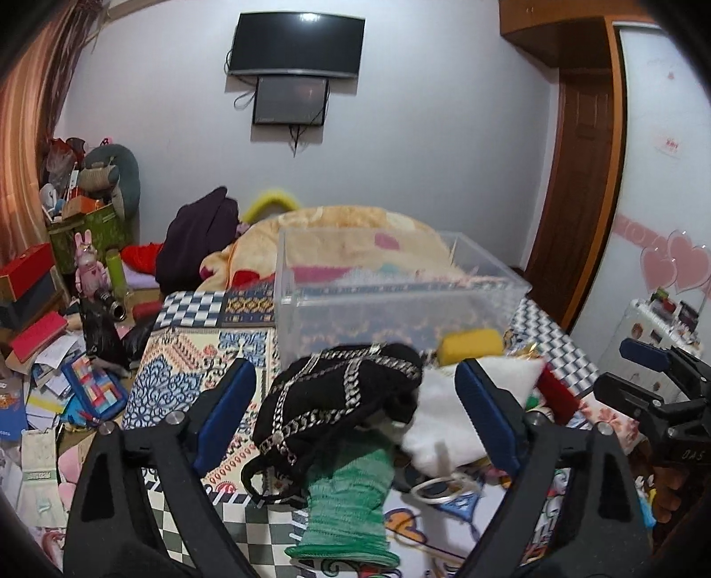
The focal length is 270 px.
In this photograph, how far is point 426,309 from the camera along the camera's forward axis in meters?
0.230

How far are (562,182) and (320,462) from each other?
8.186ft

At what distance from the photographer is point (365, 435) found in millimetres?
157

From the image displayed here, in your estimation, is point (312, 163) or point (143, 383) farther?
point (312, 163)

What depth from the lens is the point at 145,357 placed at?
0.213 meters

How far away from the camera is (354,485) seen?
124 mm

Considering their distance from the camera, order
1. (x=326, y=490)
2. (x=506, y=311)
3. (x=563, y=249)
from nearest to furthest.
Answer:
(x=326, y=490) → (x=506, y=311) → (x=563, y=249)

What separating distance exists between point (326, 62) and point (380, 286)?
57.68 inches

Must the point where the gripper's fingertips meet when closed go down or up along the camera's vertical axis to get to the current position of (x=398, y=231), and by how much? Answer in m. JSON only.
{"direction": "up", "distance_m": 0.110}

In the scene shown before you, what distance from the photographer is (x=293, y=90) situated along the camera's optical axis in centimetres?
117.0

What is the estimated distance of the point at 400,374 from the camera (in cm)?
15.2

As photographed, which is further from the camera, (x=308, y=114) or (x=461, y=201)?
(x=461, y=201)

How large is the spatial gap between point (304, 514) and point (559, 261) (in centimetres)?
240.8

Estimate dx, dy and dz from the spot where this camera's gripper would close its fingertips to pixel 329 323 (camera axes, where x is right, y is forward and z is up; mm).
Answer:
(-21, 83, 6)

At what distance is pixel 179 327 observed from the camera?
25.6cm

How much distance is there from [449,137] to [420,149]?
0.240m

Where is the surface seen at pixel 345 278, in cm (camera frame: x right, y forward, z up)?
(-1.4, 36.9, 1.1)

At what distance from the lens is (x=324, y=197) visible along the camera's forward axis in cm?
159.2

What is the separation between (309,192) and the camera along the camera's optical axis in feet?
5.109

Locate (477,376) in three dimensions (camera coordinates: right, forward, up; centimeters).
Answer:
(4.4, 8.9, -3.3)

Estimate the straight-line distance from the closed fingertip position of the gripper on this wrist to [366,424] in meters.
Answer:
0.059

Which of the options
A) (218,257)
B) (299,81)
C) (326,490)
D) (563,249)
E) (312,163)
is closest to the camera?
(326,490)

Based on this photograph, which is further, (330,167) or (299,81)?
(330,167)

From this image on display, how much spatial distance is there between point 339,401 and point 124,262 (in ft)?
3.812

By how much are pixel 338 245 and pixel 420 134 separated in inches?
60.86

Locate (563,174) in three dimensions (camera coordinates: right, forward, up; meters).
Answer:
(1.714, 1.628, 0.925)

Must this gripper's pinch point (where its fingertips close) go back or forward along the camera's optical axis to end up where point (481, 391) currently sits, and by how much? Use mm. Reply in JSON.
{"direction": "back", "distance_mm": 49}
